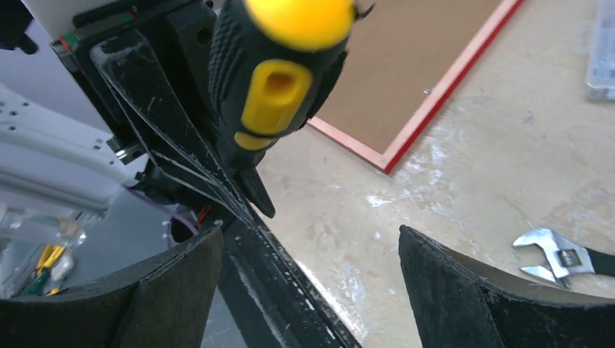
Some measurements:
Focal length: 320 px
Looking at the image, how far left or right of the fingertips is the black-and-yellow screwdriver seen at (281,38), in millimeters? 4 to the left
